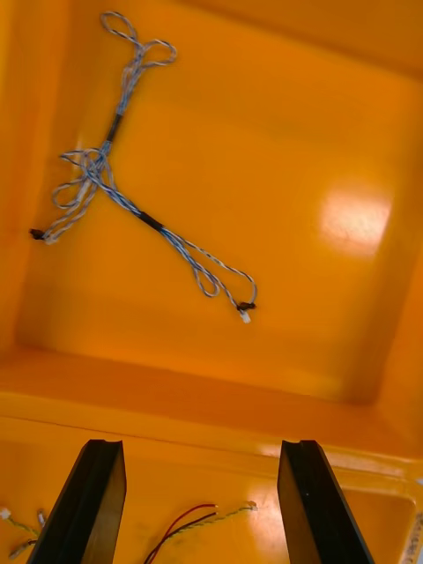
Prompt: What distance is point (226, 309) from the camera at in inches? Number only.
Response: 10.9

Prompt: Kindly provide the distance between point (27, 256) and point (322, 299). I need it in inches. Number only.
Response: 9.0

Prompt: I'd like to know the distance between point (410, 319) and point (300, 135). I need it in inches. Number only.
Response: 6.9

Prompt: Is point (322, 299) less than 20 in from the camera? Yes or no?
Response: yes

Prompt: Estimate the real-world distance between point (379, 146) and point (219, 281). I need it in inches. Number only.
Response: 6.5

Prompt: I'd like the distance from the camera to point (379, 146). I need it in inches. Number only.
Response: 10.6

